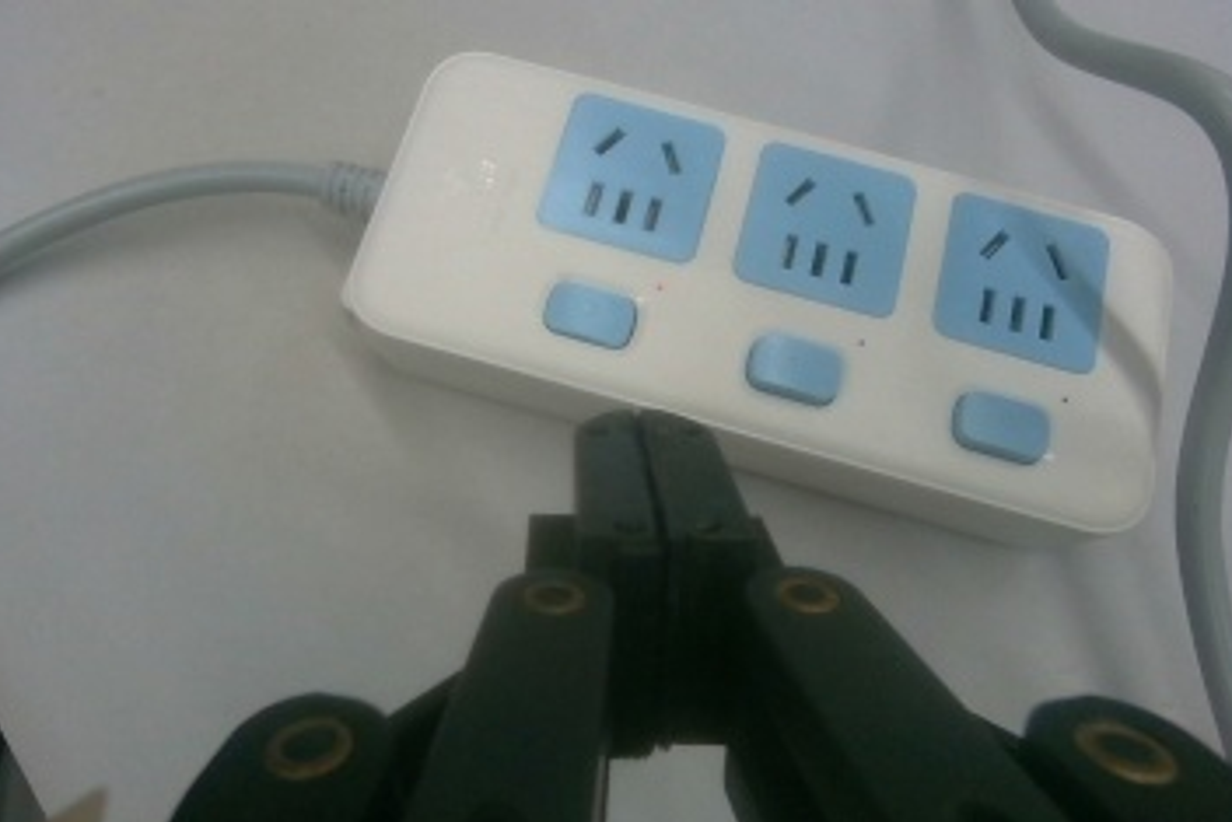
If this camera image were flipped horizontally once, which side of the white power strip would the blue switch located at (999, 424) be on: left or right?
left

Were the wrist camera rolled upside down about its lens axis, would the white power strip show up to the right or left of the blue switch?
right

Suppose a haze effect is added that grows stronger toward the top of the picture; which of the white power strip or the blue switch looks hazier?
the white power strip

